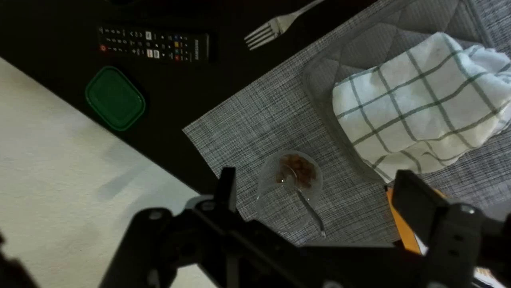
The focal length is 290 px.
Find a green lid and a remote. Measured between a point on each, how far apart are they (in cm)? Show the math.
Green lid: at (116, 100), depth ≈ 48.1 cm
Remote: at (167, 46), depth ≈ 40.6 cm
Offset in the image plane ≈ 12.5 cm
Depth offset = 48.1 - 40.6 = 7.5 cm
Distance = sqrt(offset in the image plane^2 + depth offset^2) = sqrt(12.5^2 + 7.5^2) = 14.6 cm
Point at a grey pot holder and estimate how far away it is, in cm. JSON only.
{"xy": [410, 19], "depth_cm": 33.9}
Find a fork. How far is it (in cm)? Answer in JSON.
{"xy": [272, 29], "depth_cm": 38.2}
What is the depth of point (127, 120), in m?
0.490
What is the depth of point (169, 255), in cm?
11.2
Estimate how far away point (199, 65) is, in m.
0.427
